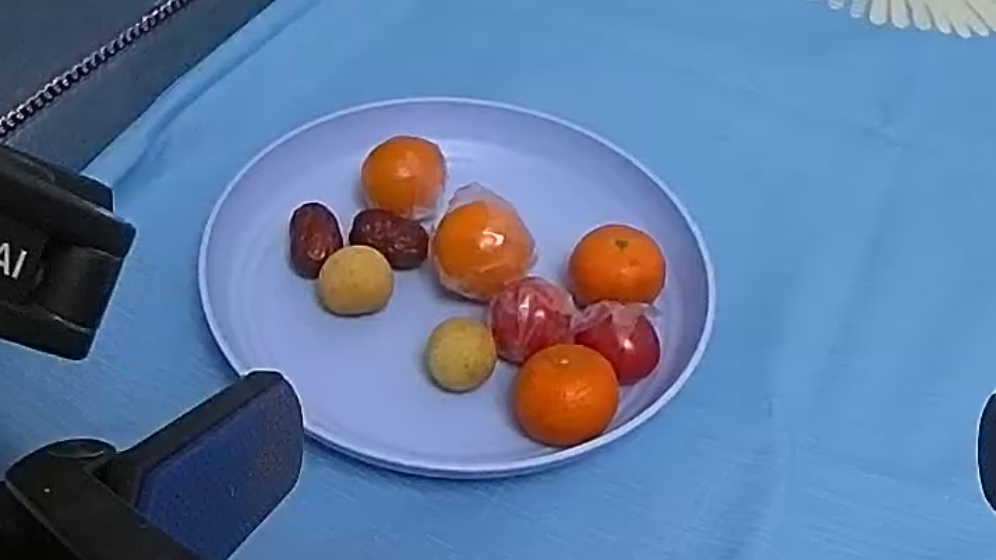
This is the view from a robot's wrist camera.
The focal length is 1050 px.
Any idea how wide the lilac plate @ (374, 405) is?
Answer: Probably around 198 mm.
Straight-line distance, the small round tan-yellow fruit @ (359, 280) to the lilac plate @ (374, 405)?
Answer: About 50 mm apart.
